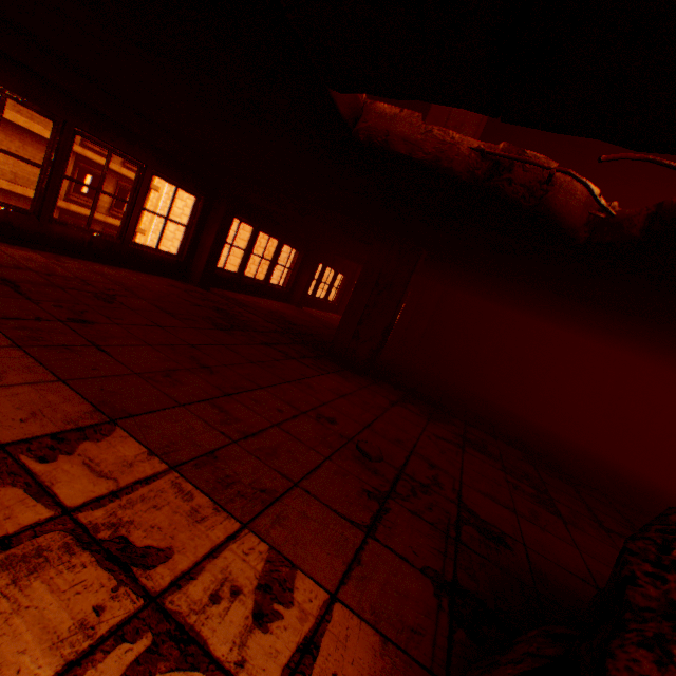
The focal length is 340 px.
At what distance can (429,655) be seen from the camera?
59.2 inches

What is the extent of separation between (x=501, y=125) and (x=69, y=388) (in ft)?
27.6

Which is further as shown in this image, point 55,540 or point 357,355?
point 357,355

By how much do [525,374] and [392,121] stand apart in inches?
362

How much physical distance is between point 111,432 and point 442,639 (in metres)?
2.10

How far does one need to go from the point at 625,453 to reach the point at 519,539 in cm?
893

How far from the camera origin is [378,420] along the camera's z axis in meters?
4.23

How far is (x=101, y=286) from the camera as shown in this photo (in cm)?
488

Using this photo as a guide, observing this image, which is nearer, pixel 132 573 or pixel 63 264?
pixel 132 573

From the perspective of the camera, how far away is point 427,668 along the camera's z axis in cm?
145

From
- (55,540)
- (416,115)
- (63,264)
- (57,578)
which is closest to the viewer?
(57,578)

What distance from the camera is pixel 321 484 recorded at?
2420mm

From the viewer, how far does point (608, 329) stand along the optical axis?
6.66 meters

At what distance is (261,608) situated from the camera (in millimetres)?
1396

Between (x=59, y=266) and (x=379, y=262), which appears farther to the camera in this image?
(x=379, y=262)

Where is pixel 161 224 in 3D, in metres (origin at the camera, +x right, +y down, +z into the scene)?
(-29.30, -18.80, 55.97)

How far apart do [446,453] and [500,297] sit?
5.61m

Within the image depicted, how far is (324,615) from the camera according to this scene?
1.48 m

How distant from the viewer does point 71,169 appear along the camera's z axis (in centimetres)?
1870

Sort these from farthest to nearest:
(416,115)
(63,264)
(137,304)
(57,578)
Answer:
(63,264)
(137,304)
(416,115)
(57,578)

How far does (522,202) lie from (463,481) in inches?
107

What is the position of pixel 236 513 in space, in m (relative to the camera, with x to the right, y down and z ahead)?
(-0.55, 0.95, 1.83)

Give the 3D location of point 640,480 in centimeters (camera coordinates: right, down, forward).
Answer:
(691, 325, 772)
